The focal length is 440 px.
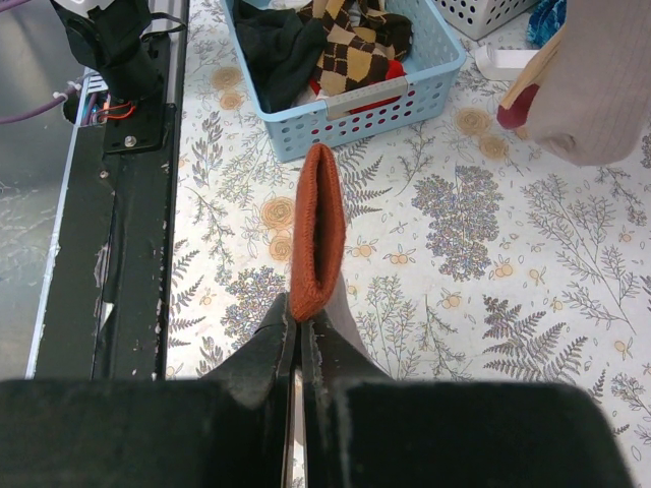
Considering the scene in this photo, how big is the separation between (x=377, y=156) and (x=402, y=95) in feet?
0.229

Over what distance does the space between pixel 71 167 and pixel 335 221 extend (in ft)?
1.609

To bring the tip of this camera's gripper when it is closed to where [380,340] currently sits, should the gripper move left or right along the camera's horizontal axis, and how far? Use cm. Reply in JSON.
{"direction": "right", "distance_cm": 5.8}

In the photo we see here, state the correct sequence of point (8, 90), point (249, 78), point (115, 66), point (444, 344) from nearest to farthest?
1. point (444, 344)
2. point (249, 78)
3. point (115, 66)
4. point (8, 90)

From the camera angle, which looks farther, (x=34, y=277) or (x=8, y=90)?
(x=8, y=90)

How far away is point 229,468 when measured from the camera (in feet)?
0.128

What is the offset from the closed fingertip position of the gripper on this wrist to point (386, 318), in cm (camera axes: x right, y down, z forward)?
(6.4, 4.9, 25.7)

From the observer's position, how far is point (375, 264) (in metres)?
0.431

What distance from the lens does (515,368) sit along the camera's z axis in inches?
15.00

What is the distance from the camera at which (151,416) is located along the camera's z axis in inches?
1.26

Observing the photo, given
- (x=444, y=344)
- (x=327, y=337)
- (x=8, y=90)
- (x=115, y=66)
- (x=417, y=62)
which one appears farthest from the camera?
(x=8, y=90)

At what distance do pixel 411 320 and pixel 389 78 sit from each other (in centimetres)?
23.4

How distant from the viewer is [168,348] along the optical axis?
40.5cm

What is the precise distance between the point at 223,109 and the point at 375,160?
0.199 meters

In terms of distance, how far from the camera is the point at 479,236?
0.437 metres

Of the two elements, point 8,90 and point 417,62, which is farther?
point 8,90

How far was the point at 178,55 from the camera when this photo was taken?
0.580 meters

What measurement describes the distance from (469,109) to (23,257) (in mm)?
518

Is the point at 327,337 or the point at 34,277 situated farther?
the point at 34,277

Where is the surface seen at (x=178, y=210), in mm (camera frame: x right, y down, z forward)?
(-160, -36, 471)

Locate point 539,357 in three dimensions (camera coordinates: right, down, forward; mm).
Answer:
(183, 97, 384)

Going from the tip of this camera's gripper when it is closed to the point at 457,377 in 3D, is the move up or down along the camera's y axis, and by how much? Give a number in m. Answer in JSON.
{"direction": "down", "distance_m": 0.094}

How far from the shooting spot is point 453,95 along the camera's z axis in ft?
1.695

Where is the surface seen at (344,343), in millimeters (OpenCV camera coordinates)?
(4, 22, 99)

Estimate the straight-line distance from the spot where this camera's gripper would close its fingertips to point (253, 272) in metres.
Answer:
0.292

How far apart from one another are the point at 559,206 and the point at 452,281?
137 mm

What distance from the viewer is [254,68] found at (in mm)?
486
